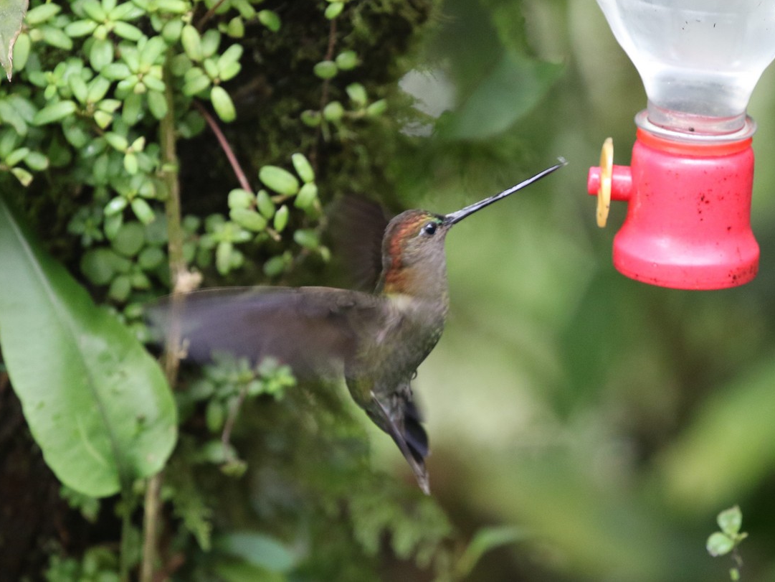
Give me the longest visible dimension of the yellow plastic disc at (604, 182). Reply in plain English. The span of the yellow plastic disc at (604, 182) along its longest direction is 2.4 centimeters.
